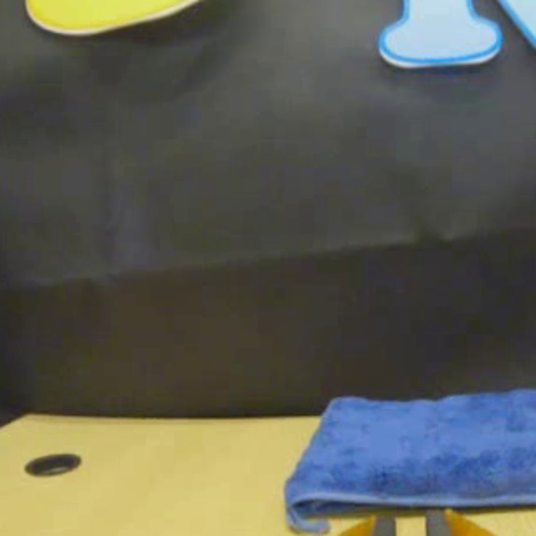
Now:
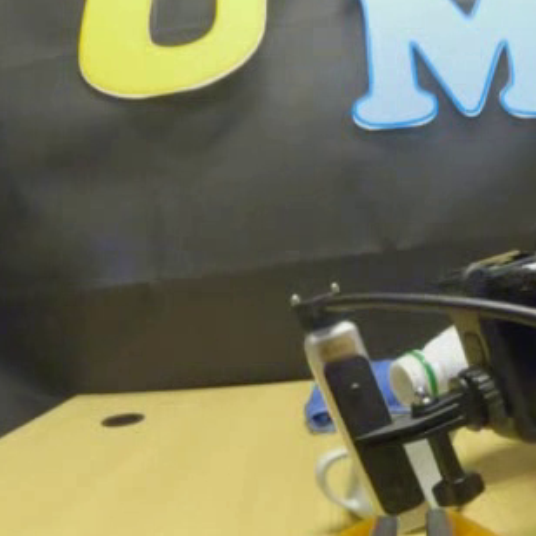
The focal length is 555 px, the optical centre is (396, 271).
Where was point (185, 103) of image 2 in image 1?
[153, 39]
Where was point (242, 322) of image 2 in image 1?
[223, 331]
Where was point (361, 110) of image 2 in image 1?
[391, 41]
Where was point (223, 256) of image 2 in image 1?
[193, 246]
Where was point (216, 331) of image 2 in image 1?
[185, 349]
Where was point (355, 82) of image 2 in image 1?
[385, 7]
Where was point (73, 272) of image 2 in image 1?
[9, 264]
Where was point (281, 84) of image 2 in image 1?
[282, 14]
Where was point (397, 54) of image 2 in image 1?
out of view
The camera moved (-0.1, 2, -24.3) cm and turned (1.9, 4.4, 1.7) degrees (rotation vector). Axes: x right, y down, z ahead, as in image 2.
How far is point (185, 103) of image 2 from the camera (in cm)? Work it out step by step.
Same point in image 1: (153, 39)
Lens distortion: too large to triangulate
Depth ≈ 74.4 cm
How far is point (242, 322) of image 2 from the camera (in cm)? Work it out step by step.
Same point in image 1: (223, 331)
Lens distortion: too large to triangulate
Depth ≈ 77.9 cm
